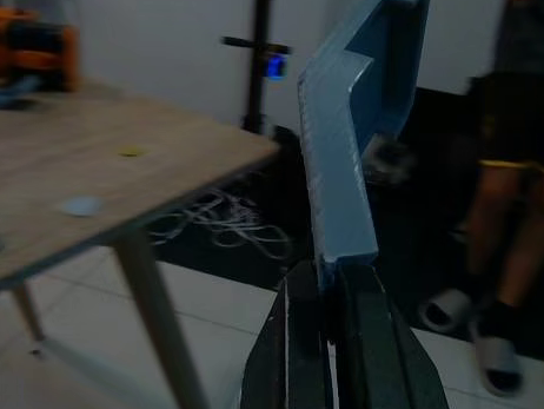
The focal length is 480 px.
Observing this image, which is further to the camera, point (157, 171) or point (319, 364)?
point (157, 171)

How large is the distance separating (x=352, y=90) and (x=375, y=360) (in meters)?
0.082

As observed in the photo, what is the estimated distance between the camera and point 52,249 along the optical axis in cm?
36.4

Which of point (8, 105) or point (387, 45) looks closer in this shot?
point (387, 45)

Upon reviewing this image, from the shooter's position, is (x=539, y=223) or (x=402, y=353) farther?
(x=539, y=223)

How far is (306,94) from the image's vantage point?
0.137 m

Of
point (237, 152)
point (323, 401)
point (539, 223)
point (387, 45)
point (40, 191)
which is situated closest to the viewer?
point (323, 401)

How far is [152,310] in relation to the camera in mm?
619

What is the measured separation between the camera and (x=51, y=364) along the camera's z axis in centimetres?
102.8

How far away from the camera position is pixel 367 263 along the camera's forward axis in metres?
0.094

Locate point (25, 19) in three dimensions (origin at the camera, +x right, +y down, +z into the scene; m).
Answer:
(-0.336, -0.252, 0.659)

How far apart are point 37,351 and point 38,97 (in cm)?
63.9

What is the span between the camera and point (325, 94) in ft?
0.437

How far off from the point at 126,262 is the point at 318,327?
523mm

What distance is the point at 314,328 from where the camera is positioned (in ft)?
0.268

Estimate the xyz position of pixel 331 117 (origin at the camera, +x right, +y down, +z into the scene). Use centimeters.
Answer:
(1.6, -2.3, 12.5)

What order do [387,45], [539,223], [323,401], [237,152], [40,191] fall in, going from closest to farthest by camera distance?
[323,401], [387,45], [40,191], [237,152], [539,223]

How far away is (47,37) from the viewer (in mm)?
642

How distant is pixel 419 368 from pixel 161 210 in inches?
15.96

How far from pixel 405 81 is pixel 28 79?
603 mm

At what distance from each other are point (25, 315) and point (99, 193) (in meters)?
0.779

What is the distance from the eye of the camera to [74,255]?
384 mm

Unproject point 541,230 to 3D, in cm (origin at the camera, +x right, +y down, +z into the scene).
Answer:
(70.7, 6.8, 123.4)
